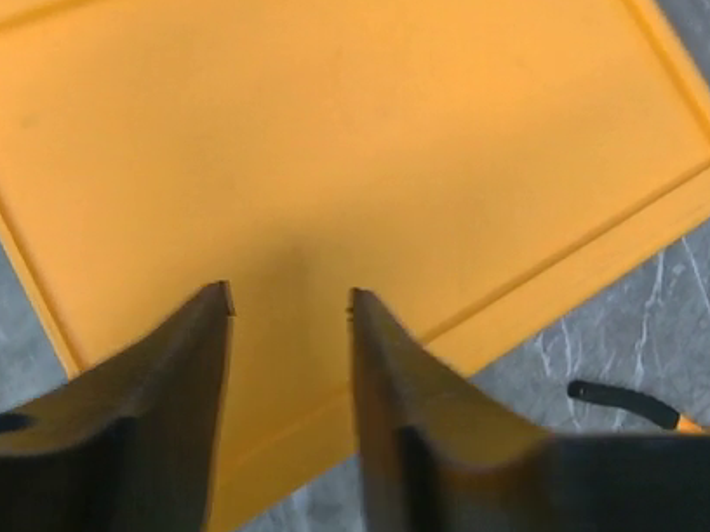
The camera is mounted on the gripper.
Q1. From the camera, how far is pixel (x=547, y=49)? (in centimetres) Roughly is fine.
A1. 23 cm

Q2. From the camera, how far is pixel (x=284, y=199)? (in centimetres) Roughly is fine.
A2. 19 cm

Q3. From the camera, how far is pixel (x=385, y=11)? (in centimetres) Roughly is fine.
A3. 21 cm

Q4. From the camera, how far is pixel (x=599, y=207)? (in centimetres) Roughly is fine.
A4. 22 cm

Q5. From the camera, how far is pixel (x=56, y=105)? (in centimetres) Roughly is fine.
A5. 18 cm

